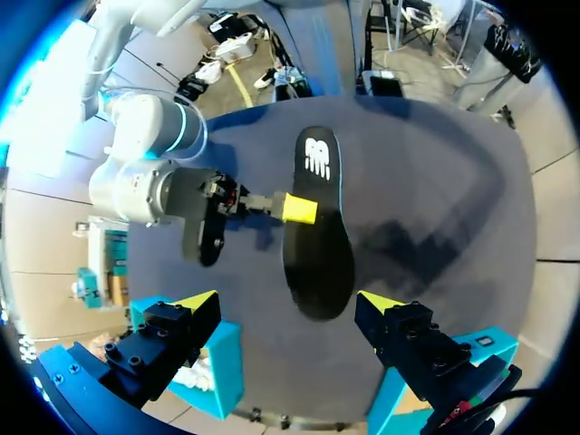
What's the depth to the insole?
About 216 millimetres.
Teleop here, how wide is the insole so I can set the jaws?
About 66 millimetres.
